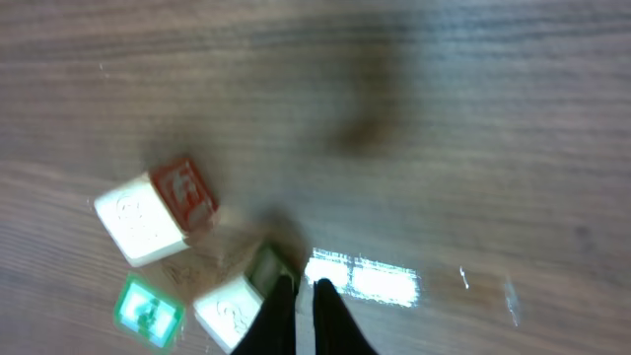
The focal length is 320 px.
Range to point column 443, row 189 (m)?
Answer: 0.129 m
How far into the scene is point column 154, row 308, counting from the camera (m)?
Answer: 0.139 m
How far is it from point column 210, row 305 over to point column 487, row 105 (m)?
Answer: 0.133 m
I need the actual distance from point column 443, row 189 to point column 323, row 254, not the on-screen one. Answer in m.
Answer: 0.060 m
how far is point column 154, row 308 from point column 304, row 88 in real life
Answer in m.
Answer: 0.115 m
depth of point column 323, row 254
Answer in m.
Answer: 0.149 m
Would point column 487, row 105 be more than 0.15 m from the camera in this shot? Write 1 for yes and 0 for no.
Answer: 0
